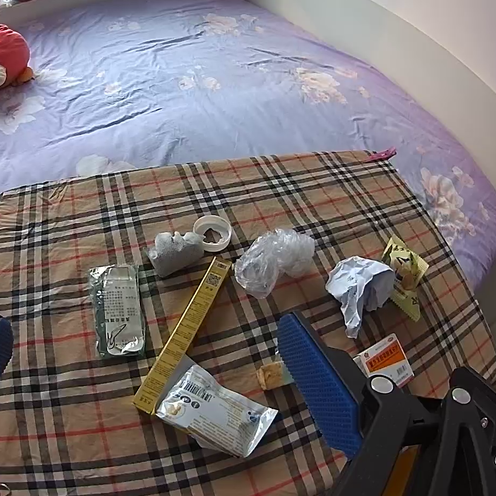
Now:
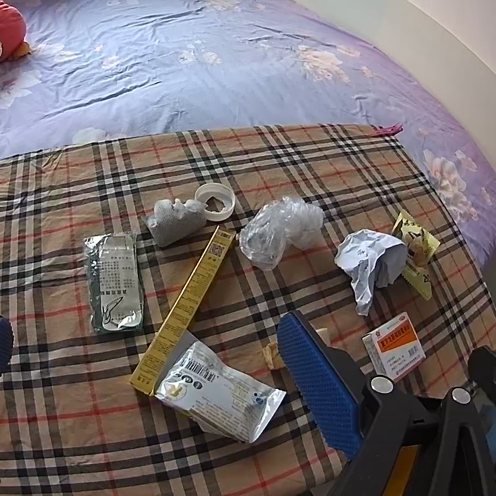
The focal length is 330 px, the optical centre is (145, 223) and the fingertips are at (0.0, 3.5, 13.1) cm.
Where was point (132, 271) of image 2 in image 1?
[135, 300]
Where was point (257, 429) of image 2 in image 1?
[251, 445]
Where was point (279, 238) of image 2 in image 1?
[272, 268]
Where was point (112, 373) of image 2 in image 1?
[116, 394]
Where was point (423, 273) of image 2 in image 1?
[412, 296]
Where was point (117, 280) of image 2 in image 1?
[120, 308]
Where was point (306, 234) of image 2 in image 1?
[298, 264]
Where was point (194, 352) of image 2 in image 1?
[192, 375]
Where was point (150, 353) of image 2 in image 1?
[151, 375]
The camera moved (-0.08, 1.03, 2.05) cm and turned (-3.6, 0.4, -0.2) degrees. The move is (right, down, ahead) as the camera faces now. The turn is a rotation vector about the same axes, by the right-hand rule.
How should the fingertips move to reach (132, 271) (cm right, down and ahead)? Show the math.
Same point in image 1: (135, 300)
Lens distortion: small
Without the rotation = (135, 300) rotated by (3.6, -0.4, 0.2) degrees = (133, 278)
Parallax in y = 278 - 271 = 7 px, too small to triangulate
Depth by eye ≈ 27.2 cm
Right of the camera = (x - centre x) × depth / focal length = (132 - 145) × 27.2 / 330 = -1.1 cm
Down from the camera = (y - centre y) × depth / focal length = (271 - 223) × 27.2 / 330 = 4.0 cm
Offset = (right, down, depth) - fingertips = (-1.1, 4.0, 27.2) - (0.0, 3.5, 13.1) = (-1.1, 0.5, 14.1) cm
Between the fingers? no
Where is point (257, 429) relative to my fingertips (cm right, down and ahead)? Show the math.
Same point in image 1: (251, 445)
Lens distortion: too large to triangulate
Depth by eye ≈ 18.5 cm
Right of the camera ≈ 7.7 cm
Down from the camera ≈ 14.2 cm
Offset = (right, down, depth) - fingertips = (7.7, 14.2, 18.5) - (0.0, 3.5, 13.1) = (7.7, 10.7, 5.4) cm
Between the fingers? no
